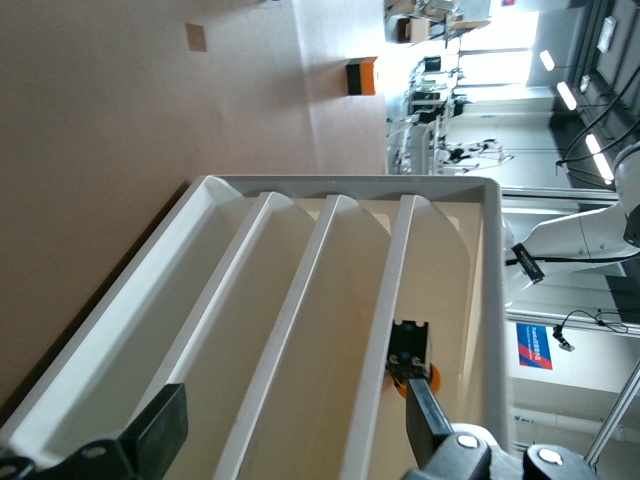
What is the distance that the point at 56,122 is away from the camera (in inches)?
10.04

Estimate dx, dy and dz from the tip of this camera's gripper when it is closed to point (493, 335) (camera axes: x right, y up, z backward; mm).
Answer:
(108, 10, -57)

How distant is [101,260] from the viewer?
29.6 centimetres

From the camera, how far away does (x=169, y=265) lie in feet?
1.12

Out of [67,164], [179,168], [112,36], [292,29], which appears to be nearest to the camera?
[67,164]

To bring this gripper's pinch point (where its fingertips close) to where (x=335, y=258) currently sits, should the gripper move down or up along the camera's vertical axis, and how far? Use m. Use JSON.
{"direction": "up", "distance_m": 0.050}

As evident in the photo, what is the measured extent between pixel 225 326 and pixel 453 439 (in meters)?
0.22

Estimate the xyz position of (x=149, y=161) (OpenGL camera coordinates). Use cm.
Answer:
(-15.1, 7.2, -33.5)

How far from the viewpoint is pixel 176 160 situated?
368mm

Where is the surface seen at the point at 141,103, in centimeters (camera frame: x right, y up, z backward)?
(-15.2, 11.8, -32.2)

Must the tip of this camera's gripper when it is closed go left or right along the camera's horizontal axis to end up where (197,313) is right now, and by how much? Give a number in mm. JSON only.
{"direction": "left", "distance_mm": 82}

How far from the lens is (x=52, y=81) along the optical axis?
0.822ft

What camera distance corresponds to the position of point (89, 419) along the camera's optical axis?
26.9cm

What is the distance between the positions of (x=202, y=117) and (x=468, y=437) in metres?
0.39

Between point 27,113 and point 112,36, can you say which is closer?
point 27,113

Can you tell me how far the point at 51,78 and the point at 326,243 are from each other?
221 millimetres

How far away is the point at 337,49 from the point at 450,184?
2.028 ft

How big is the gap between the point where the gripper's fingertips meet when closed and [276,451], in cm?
10.5

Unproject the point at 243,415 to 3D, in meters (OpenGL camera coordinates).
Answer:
(-0.047, -0.101, -0.228)

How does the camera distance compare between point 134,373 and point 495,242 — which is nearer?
point 495,242

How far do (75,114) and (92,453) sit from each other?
9.67 inches

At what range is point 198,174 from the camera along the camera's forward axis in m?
0.40

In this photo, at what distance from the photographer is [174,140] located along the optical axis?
1.191 feet

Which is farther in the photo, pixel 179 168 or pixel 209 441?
pixel 179 168

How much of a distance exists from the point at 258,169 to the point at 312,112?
0.23 m

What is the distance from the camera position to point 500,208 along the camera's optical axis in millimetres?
290

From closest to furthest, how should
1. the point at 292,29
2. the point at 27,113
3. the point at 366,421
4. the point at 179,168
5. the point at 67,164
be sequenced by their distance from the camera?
1. the point at 366,421
2. the point at 27,113
3. the point at 67,164
4. the point at 179,168
5. the point at 292,29
